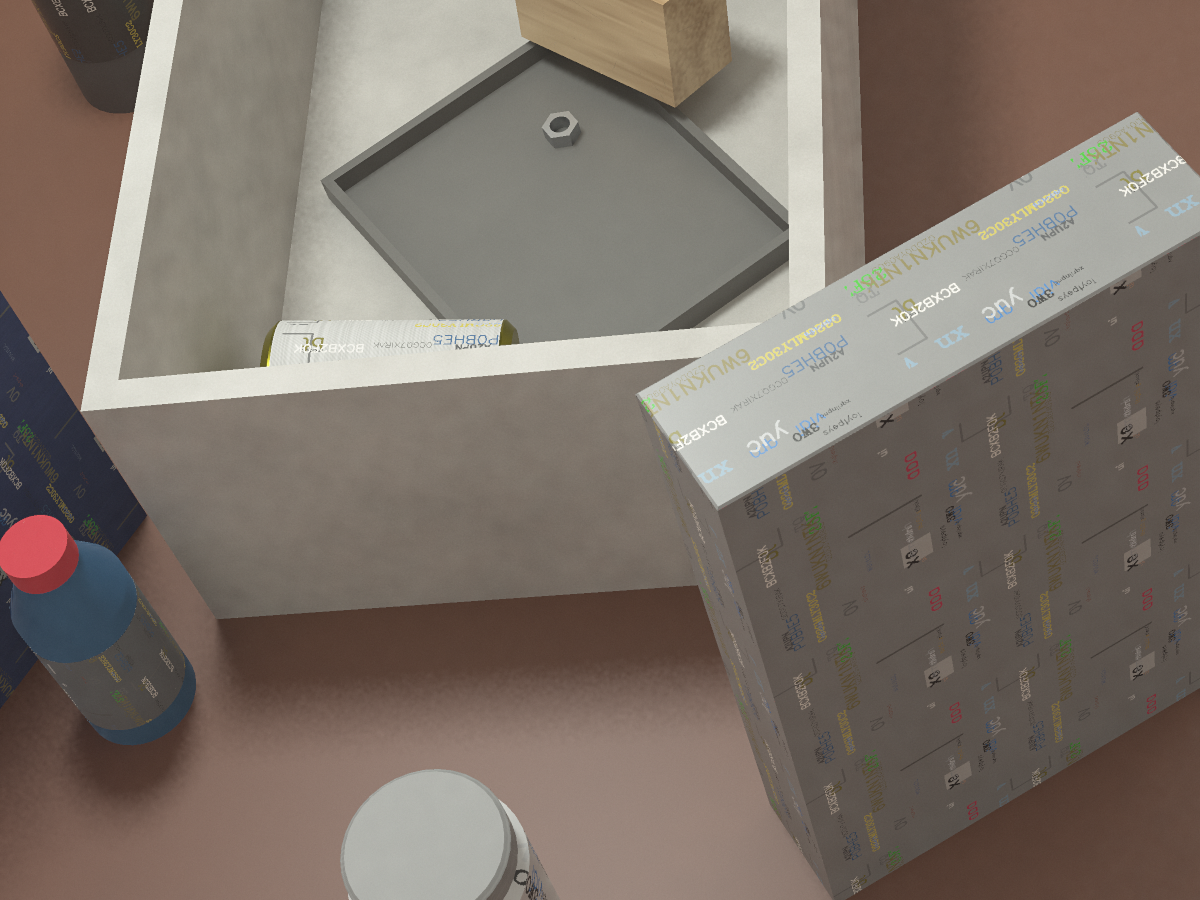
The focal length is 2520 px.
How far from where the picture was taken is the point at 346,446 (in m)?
1.023

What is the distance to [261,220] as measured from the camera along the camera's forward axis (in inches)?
47.82

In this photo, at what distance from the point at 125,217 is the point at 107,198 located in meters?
0.252

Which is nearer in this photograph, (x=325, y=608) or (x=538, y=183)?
(x=325, y=608)

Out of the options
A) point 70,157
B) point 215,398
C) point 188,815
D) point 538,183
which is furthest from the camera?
point 70,157

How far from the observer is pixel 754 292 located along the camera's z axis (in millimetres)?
1185

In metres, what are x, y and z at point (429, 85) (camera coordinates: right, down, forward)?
(-0.088, -0.188, 1.300)

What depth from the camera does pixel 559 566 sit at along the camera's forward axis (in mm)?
1097

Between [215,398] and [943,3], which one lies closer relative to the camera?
[215,398]

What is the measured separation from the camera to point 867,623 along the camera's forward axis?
2.819 ft

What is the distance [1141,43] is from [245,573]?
1.652 feet

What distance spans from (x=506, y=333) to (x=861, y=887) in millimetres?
287

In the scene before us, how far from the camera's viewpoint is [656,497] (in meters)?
1.048

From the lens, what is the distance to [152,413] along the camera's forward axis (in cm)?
100.8

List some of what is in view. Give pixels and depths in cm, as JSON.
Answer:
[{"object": "nut", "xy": [559, 123], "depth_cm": 125.9}, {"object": "bottle", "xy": [95, 632], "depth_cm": 104.5}]

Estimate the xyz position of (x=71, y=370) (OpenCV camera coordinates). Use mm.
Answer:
(-262, -39, 1246)

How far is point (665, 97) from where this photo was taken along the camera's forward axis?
122.6 centimetres

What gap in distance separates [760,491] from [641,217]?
0.469 meters
